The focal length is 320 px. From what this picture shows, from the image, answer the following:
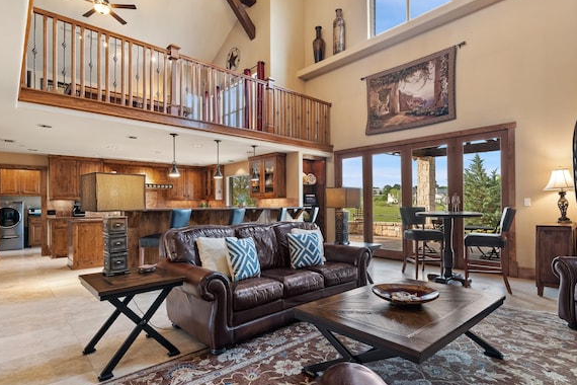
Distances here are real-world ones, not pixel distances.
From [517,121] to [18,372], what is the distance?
6.50 m

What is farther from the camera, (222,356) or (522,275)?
(522,275)

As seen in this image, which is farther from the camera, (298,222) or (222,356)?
(298,222)

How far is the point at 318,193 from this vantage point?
7.74 metres

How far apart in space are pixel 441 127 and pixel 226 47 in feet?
21.6

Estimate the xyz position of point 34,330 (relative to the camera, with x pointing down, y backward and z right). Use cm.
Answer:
(128, -287, -234)

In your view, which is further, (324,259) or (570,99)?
(570,99)

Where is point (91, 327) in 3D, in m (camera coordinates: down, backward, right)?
(1.27, -2.93, -1.85)

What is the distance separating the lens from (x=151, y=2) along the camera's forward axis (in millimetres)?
7937

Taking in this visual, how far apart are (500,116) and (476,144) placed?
0.53m

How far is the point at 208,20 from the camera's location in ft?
29.0

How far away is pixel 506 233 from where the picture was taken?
4.65 metres

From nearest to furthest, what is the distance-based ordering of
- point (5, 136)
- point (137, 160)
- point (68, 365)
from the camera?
point (68, 365) < point (5, 136) < point (137, 160)

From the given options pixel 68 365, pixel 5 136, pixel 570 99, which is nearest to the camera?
pixel 68 365

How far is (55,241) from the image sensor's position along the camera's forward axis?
7.00 meters

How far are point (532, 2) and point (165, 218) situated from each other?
6.49 meters

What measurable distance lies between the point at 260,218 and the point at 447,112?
3.87m

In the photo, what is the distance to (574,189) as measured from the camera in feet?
14.0

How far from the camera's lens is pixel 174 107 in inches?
199

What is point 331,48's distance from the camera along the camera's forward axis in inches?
307

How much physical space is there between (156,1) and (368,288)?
869cm

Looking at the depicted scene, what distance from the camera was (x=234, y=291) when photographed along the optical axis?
2.42m

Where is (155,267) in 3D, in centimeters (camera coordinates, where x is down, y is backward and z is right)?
(64, -265, -112)
